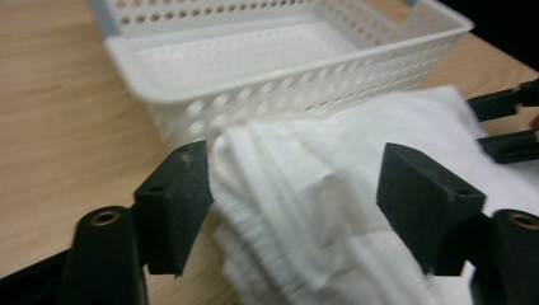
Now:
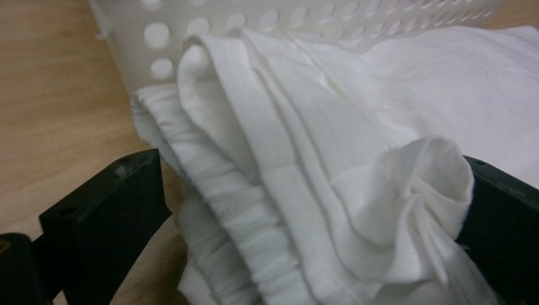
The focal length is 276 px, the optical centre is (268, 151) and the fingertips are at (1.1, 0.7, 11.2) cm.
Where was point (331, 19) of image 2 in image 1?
[303, 99]
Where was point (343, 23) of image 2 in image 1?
[312, 99]
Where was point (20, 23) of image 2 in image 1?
[92, 109]
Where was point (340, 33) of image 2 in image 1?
[311, 103]
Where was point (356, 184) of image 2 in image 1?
[314, 206]
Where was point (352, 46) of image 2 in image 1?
[319, 114]
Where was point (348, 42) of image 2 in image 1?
[317, 112]
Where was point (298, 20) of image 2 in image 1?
[281, 103]
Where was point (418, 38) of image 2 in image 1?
[363, 107]
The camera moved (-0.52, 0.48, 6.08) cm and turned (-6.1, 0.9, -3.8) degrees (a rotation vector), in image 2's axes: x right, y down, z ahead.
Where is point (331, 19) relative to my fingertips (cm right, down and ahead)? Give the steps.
Match in image 1: (303, 99)
Lens distortion: small
Corrected for the turn = (303, 99) rotated by (6.1, -0.9, 3.8) degrees = (304, 70)
Parallax in y = 70 - 19 = 51 px
Pixels from centre = 70 - 151 = -81 px
Depth = (focal length × move down - pixels from centre × move ahead) / parallax = (276 × 0.48 - (-81) × 6.08) / 51 = (132.48 - (-492.48)) / 51 = 624.96 / 51 = 12.3 cm
Right of the camera = (x - centre x) × depth / focal length = (331 - 268) × 12.3 / 276 = 2.8 cm
Down from the camera = (y - centre y) × depth / focal length = (19 - 151) × 12.3 / 276 = -5.9 cm
Offset = (right, down, depth) - fingertips = (2.8, -5.9, 12.3) - (1.1, 0.7, 11.2) = (1.7, -6.6, 1.1) cm
Between the fingers? no
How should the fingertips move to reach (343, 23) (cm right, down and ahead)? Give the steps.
Match in image 1: (312, 99)
Lens distortion: small
Corrected for the turn = (312, 99) rotated by (6.1, -0.9, 3.8) degrees = (313, 71)
Parallax in y = 71 - 23 = 48 px
Pixels from centre = 71 - 151 = -80 px
Depth = (focal length × move down - pixels from centre × move ahead) / parallax = (276 × 0.48 - (-80) × 6.08) / 48 = (132.48 - (-486.4)) / 48 = 618.88 / 48 = 12.9 cm
Right of the camera ≈ 3.6 cm
Down from the camera ≈ -6.1 cm
Offset = (right, down, depth) - fingertips = (3.6, -6.1, 12.9) - (1.1, 0.7, 11.2) = (2.5, -6.8, 1.7) cm
Between the fingers? no
